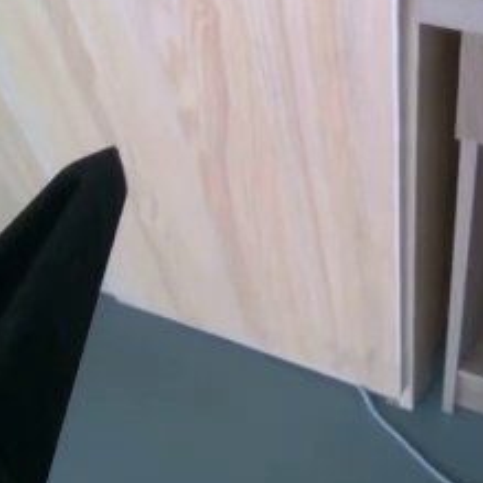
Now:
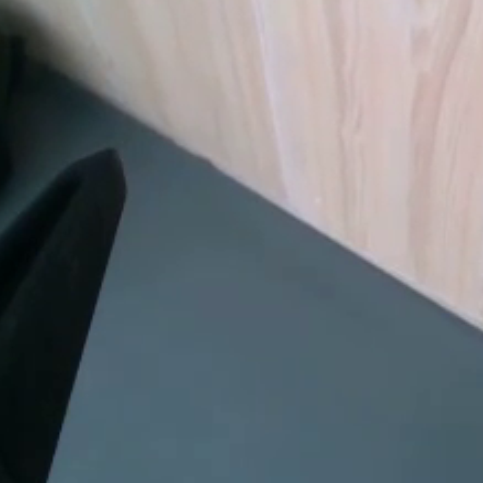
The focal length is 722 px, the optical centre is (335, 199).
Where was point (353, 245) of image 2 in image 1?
[190, 323]
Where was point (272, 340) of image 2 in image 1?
[123, 443]
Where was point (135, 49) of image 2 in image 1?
out of view
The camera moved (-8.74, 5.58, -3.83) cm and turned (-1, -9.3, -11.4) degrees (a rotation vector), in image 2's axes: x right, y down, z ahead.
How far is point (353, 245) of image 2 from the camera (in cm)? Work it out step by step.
Same point in image 1: (190, 323)
Lens distortion: small
Without the rotation = (190, 323) rotated by (1, 9.3, 11.4) degrees = (289, 289)
Parallax in x = 289 - 353 = -64 px
Pixels from centre = 289 - 335 = -46 px
Depth = (focal length * move right - pixels from centre * move ahead) / parallax = (722 * (-8.74) - (-46) * (-3.83)) / (-64) = (-6310.28 - 176.18) / (-64) = -6486.46 / (-64) = 101.4 cm
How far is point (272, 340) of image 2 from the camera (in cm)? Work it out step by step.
Same point in image 1: (123, 443)
Lens distortion: small
Without the rotation = (123, 443) rotated by (1, 9.3, 11.4) degrees = (205, 387)
Parallax in x = 205 - 272 = -67 px
Pixels from centre = 205 - 335 = -130 px
Depth = (focal length * move right - pixels from centre * move ahead) / parallax = (722 * (-8.74) - (-130) * (-3.83)) / (-67) = (-6310.28 - 497.9) / (-67) = -6808.18 / (-67) = 101.6 cm
